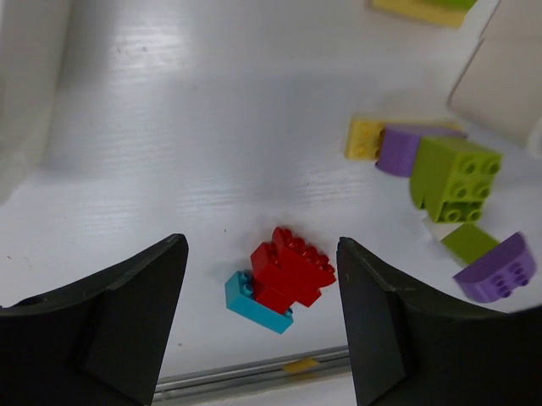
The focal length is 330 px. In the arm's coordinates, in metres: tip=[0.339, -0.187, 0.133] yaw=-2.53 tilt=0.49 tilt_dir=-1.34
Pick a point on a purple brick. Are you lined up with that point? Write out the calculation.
Purple brick: pixel (506, 268)
Spot straight below the gripper: (233, 162)
Gap right in the image ≈ 0.202 m
Gap up in the image ≈ -0.073 m
Image right, in the arm's axes = (cos(yaw), sin(yaw)) = (cos(-2.53), sin(-2.53)) = (-0.819, -0.574)
Image up, in the arm's axes = (-sin(yaw), cos(yaw)) = (0.574, -0.819)
Move = gap right × image right + gap up × image up = 0.202 × (-0.819, -0.574) + (-0.073) × (0.574, -0.819) = (-0.207, -0.056) m
Goal = tip + move = (0.339, -0.187) + (-0.207, -0.056) = (0.132, -0.243) m
Distance to move = √((-0.207)² + (-0.056)²) = 0.214 m
Lined up (within 0.02 m)? 0.214 ≥ 0.02, so no
